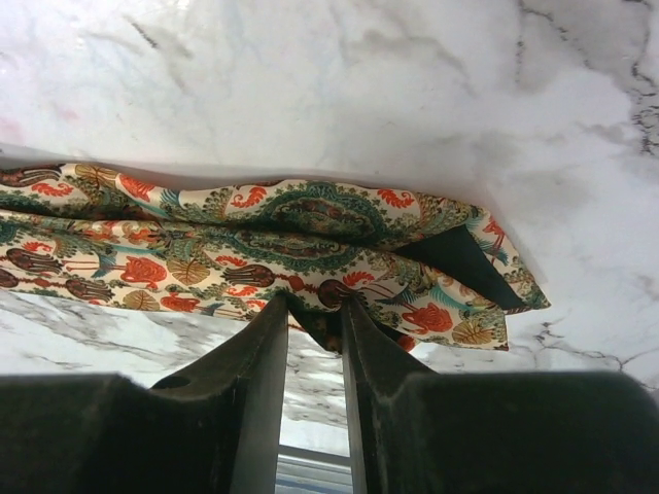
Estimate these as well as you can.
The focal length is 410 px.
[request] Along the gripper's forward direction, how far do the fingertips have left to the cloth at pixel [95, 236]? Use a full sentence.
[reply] The forward offset of the cloth at pixel [95, 236] from the gripper's fingertips along the approach axis is 6 millimeters.
